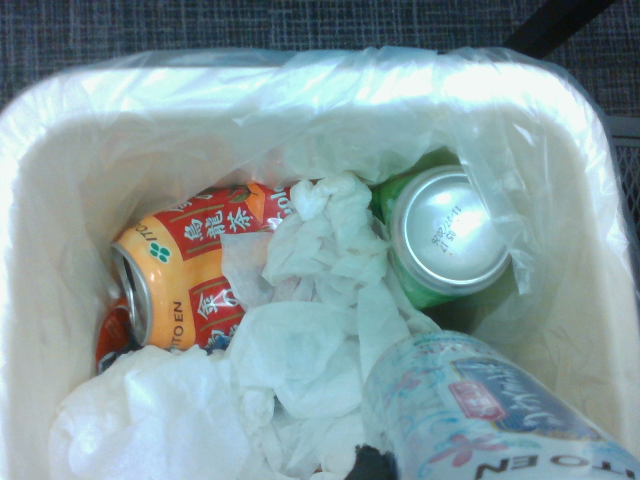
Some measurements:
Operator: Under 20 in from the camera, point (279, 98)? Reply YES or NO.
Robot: YES
